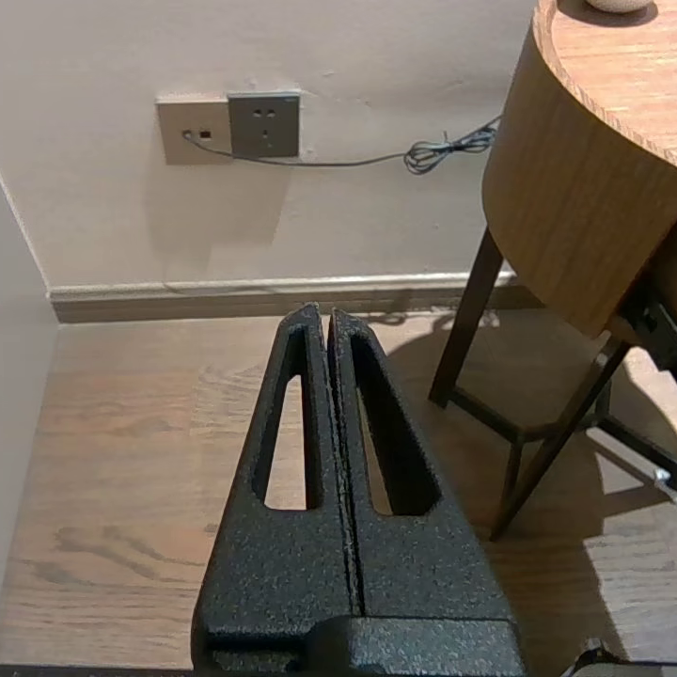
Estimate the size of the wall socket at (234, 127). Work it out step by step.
Real span ≈ 17.3 cm
Endpoints: (161, 133), (298, 123)
Span in the image = √((298 − 161)² + (133 − 123)²) = 137 px
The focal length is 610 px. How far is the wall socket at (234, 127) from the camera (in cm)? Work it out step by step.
Depth = focal length × real span / span in the image = 610 × 17.3 / 137 = 77.0 cm
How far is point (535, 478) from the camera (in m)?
0.702
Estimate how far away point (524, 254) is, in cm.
49.5
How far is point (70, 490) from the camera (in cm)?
85.5
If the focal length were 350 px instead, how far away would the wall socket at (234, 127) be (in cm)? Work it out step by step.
Depth = focal length × real span / span in the image = 350 × 17.3 / 137 = 44.2 cm
